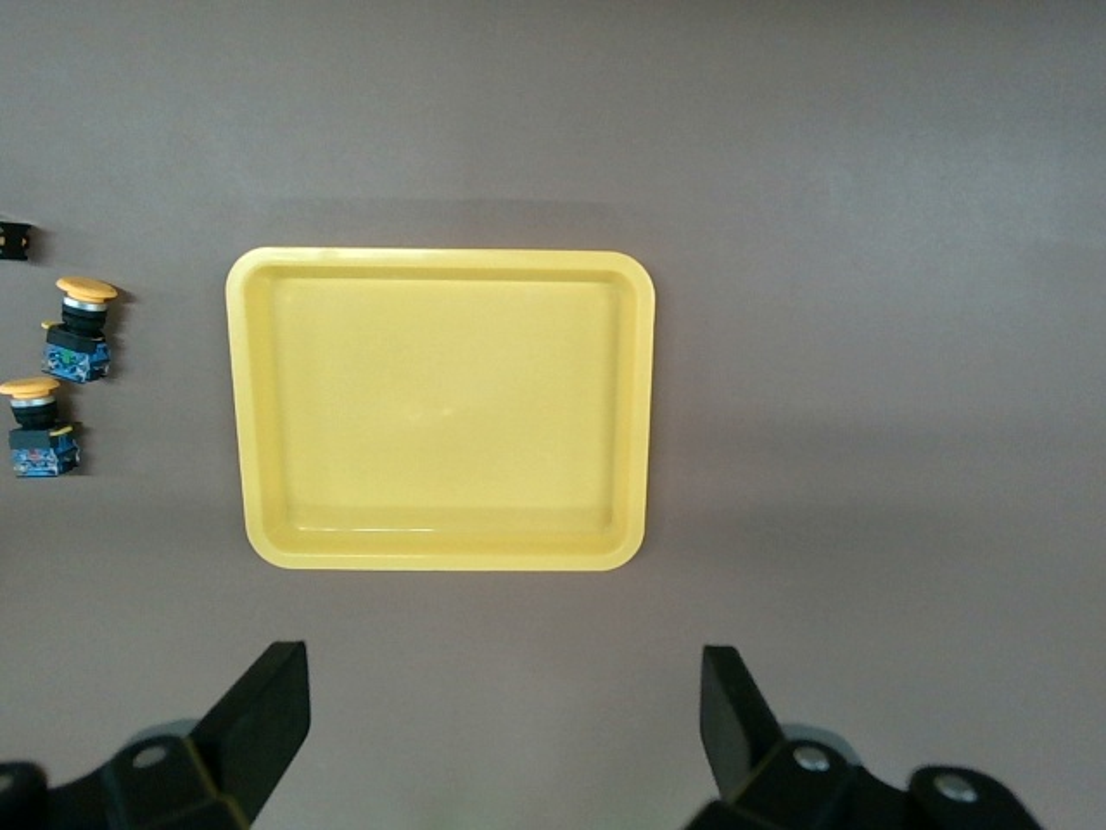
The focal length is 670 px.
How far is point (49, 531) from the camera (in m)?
0.581
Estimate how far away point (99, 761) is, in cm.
62.6
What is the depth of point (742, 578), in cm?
60.2
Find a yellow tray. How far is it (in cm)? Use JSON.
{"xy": [439, 410], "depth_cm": 56.6}
